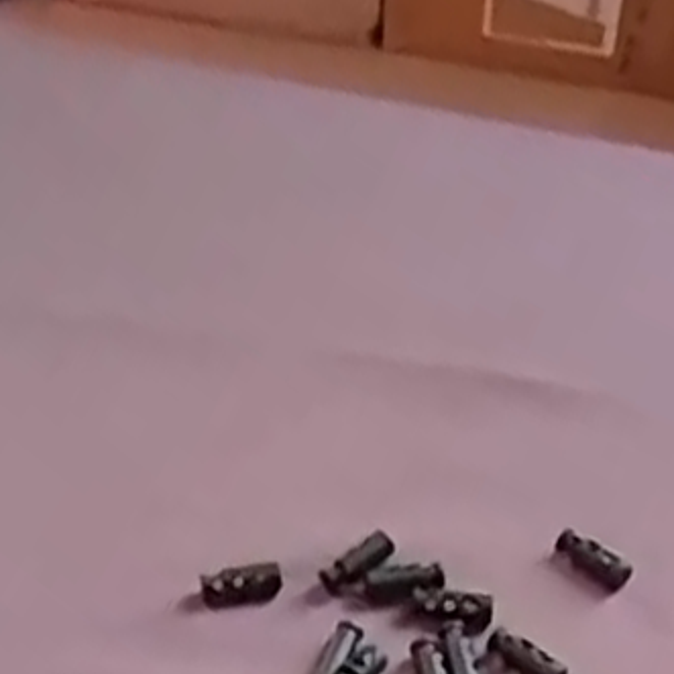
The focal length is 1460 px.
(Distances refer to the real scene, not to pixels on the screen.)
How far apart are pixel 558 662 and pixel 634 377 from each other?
1.168 feet

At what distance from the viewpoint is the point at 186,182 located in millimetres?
576

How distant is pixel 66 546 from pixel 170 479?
0.137 feet

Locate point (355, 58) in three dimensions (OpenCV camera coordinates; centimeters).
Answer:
(2.6, -38.9, 207.5)

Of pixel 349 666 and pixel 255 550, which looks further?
pixel 255 550

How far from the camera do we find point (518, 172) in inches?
28.18

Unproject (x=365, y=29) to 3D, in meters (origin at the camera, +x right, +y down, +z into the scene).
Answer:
(0.041, -0.435, 2.106)

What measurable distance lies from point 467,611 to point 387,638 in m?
0.03

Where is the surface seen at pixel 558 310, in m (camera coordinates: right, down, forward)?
(0.114, -0.013, 0.749)

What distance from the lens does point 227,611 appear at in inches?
17.18

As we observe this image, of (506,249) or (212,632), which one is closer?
(212,632)

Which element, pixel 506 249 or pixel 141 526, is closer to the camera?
pixel 141 526

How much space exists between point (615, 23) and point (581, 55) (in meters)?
0.08

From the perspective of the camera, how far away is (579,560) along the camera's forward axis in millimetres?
456

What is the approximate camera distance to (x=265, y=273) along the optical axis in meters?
0.56

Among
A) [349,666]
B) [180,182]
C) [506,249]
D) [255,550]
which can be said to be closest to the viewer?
[349,666]

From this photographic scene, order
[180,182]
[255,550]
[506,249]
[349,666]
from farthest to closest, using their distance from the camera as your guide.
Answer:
[506,249] → [180,182] → [255,550] → [349,666]

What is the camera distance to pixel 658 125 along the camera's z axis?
2.02 metres

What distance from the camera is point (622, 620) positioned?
17.22 inches

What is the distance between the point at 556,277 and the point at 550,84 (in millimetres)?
1361

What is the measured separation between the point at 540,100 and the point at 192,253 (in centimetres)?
159.7

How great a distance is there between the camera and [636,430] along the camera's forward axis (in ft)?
1.74

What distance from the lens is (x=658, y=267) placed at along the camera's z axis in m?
0.72
